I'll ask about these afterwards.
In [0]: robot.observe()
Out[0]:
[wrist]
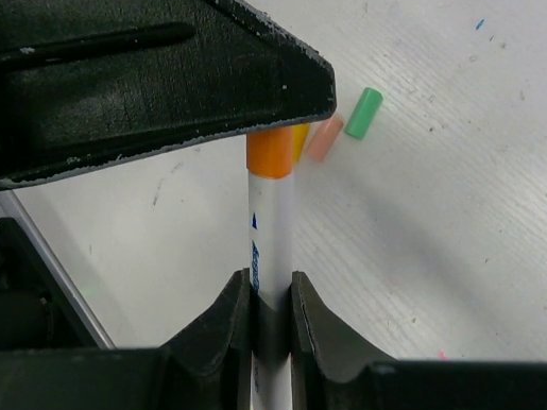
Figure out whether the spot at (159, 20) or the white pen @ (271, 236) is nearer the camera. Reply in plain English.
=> The nearer to the camera, of the white pen @ (271, 236) and the spot at (159, 20), is the spot at (159, 20).
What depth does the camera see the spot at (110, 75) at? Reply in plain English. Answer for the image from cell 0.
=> From the lens, the spot at (110, 75) is about 0.084 metres away.
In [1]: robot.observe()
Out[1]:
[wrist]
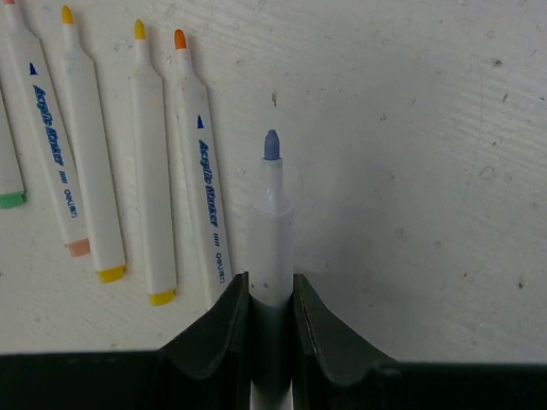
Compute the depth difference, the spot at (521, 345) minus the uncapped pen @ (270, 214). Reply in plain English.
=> The range offset of the spot at (521, 345) beyond the uncapped pen @ (270, 214) is 0.030 metres.
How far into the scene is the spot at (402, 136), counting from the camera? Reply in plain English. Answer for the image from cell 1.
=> The spot at (402, 136) appears at a camera distance of 0.142 metres.
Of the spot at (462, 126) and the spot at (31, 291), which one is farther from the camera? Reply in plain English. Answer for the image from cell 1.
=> From the camera's viewpoint, the farther of the spot at (31, 291) and the spot at (462, 126) is the spot at (31, 291).
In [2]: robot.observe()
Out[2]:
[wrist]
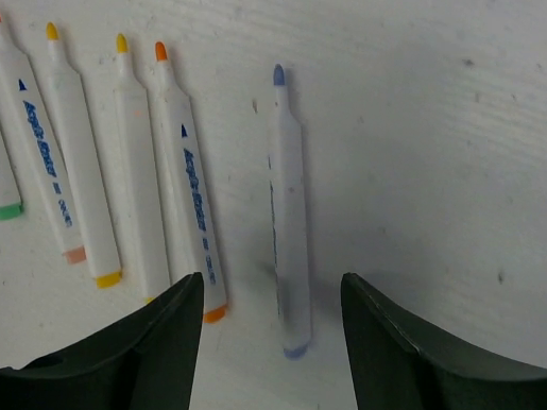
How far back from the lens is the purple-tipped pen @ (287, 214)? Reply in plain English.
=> The photo places the purple-tipped pen @ (287, 214) at a depth of 0.160 metres.
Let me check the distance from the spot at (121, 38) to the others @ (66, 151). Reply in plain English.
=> The vector from the spot at (121, 38) to the others @ (66, 151) has a length of 0.052 metres.
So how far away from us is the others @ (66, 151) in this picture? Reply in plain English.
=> The distance from the camera to the others @ (66, 151) comes out to 0.172 metres.
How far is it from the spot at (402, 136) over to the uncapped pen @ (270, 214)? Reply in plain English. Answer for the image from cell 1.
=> Taking depth into account, the spot at (402, 136) and the uncapped pen @ (270, 214) are 0.058 metres apart.
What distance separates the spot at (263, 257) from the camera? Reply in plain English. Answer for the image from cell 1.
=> The camera is separated from the spot at (263, 257) by 0.119 metres.
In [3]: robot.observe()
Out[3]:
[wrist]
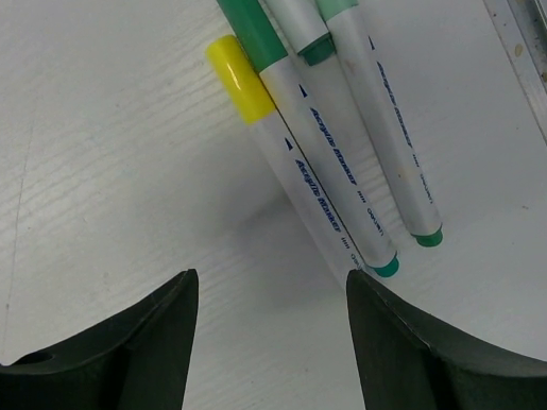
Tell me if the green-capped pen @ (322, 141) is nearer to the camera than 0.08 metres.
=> No.
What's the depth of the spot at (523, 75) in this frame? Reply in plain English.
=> The spot at (523, 75) has a depth from the camera of 0.165 metres.
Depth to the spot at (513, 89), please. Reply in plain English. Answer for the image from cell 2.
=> Judging by eye, the spot at (513, 89) is 0.131 metres from the camera.
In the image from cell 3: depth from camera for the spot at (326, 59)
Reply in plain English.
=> The spot at (326, 59) is at a depth of 0.150 metres.
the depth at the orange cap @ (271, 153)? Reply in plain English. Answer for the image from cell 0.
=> From where the picture was taken, the orange cap @ (271, 153) is about 0.114 metres away.
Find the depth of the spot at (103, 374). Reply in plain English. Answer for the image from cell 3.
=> The scene depth at the spot at (103, 374) is 0.067 metres.
